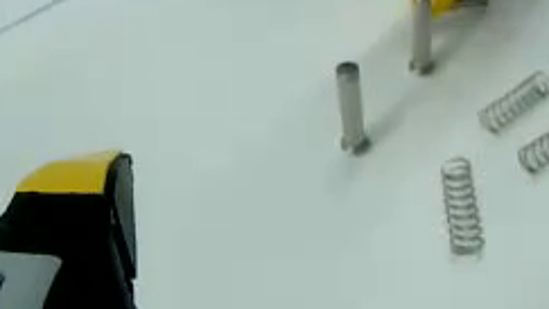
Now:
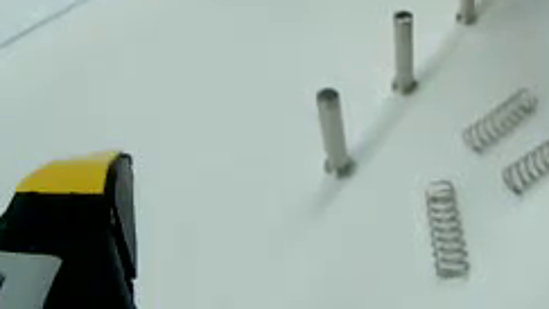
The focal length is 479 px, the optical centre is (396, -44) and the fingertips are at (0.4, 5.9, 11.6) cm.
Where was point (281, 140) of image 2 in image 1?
[295, 118]
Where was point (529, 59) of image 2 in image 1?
[540, 48]
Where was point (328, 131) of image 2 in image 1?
[346, 106]
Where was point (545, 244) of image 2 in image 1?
out of view
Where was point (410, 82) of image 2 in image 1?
[427, 62]
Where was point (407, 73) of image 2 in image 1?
[425, 53]
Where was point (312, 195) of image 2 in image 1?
[327, 173]
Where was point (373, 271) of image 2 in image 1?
[388, 248]
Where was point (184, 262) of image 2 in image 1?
[192, 242]
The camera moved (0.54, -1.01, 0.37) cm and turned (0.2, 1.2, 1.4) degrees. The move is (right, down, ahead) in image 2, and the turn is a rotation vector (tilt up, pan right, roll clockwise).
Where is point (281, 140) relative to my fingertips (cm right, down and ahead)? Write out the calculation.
Same point in image 1: (295, 118)
Lens distortion: too large to triangulate
Depth ~ 27.2 cm
Right of the camera ~ -7.0 cm
Down from the camera ~ 11.3 cm
From the fingertips = (right, down, depth) - fingertips = (-7.0, 11.3, 27.2) - (0.4, 5.9, 11.6) = (-7.4, 5.4, 15.6) cm
Between the fingers? no
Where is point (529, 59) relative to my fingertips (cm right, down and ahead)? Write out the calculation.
Same point in image 1: (540, 48)
Lens distortion: too large to triangulate
Depth ~ 33.5 cm
Right of the camera ~ 9.8 cm
Down from the camera ~ 7.6 cm
From the fingertips = (right, down, depth) - fingertips = (9.8, 7.6, 33.5) - (0.4, 5.9, 11.6) = (9.4, 1.7, 21.9) cm
Between the fingers? no
